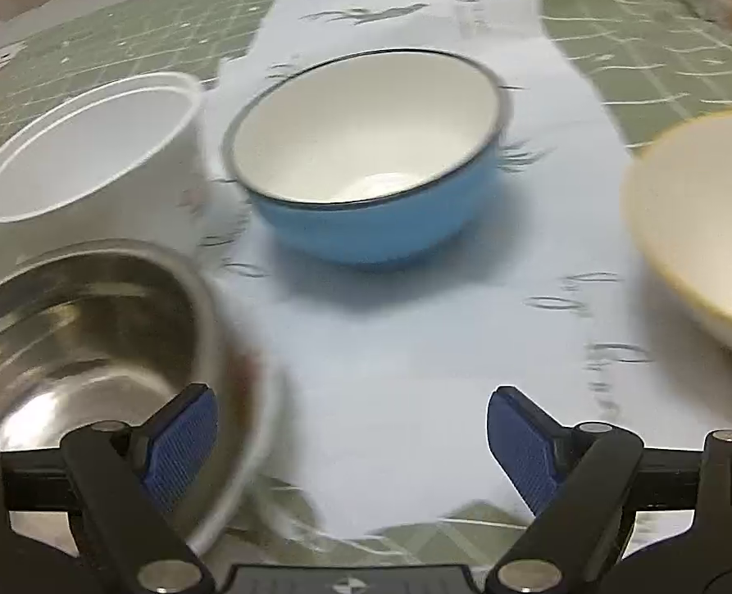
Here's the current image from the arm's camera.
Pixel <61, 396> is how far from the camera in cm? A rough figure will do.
approximately 27cm
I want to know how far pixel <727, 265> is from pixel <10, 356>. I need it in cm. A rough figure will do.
approximately 34cm
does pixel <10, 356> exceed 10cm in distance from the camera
yep
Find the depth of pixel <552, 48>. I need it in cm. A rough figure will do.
approximately 47cm
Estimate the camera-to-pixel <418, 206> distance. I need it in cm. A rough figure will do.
approximately 25cm
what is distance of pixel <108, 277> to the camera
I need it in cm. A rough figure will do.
approximately 27cm
